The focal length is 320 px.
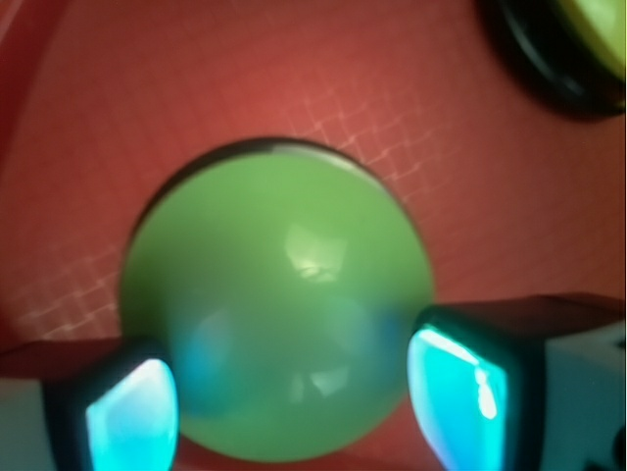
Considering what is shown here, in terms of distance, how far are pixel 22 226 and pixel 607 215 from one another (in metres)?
0.20

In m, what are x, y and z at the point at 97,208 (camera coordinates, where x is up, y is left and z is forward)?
(0.009, 0.060, 0.094)

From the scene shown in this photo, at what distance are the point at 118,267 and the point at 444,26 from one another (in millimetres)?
130

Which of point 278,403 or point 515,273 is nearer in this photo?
point 278,403

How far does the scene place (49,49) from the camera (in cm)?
9.0

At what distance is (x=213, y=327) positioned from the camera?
0.07 metres

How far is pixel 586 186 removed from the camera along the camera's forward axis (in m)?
0.11

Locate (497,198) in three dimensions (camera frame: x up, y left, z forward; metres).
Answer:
(0.014, -0.068, 0.108)

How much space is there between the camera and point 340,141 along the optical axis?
3.97 inches

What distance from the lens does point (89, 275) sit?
0.312ft

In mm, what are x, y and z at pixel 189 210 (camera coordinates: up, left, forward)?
(6, 22, 66)

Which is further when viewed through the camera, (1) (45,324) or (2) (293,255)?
(1) (45,324)

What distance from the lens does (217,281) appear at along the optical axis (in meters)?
0.07

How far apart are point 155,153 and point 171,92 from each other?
0.02 metres

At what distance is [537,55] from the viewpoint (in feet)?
0.31

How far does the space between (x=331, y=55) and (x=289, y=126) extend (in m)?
0.03

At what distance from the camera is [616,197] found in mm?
114

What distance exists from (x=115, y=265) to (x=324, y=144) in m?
0.07

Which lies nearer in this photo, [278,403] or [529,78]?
[278,403]

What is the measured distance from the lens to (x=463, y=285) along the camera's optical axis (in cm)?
10.8
